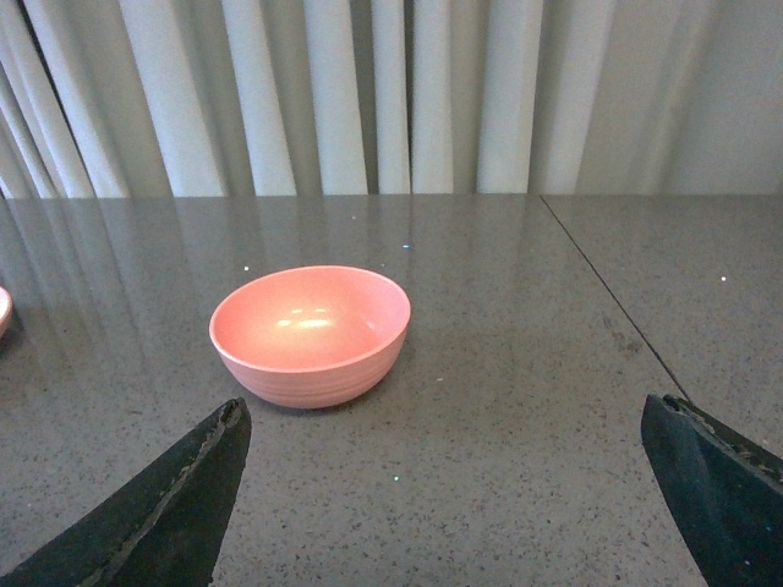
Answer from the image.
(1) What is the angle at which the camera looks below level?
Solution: Around 29°
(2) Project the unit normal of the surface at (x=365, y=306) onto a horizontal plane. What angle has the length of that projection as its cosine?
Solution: Around 14°
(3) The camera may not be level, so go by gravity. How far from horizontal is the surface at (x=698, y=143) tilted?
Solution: Around 89°
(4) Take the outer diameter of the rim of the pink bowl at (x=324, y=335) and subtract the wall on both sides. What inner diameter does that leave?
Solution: Around 5.2 inches
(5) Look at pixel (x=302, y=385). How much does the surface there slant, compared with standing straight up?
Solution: Around 18°
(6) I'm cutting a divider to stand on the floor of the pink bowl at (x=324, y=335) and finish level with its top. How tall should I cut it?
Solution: Around 2.2 inches
